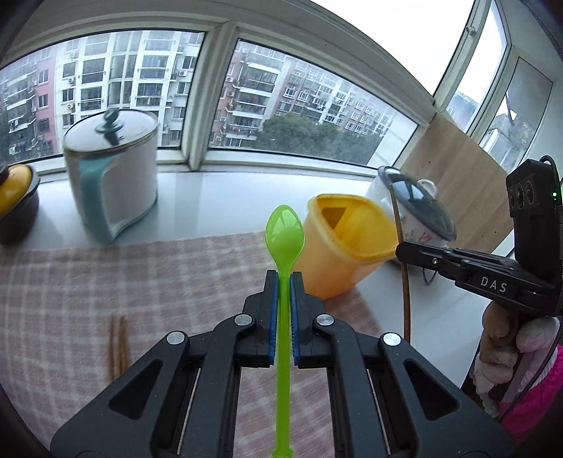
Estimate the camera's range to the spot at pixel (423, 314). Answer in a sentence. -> From the viewpoint of this photo, the spot at pixel (423, 314) is 393 mm away.
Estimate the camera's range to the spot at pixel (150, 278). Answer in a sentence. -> From the viewpoint of this photo, the spot at pixel (150, 278) is 258 mm away.
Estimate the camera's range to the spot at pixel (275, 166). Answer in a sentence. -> From the viewpoint of this photo, the spot at pixel (275, 166) is 593 mm away.
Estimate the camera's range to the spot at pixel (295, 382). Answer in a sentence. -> From the viewpoint of this photo, the spot at pixel (295, 382) is 227 mm away.
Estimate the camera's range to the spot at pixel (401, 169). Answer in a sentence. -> From the viewpoint of this photo, the spot at pixel (401, 169) is 865 mm away.
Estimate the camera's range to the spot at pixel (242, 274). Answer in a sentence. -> From the viewpoint of this photo, the spot at pixel (242, 274) is 324 mm away.
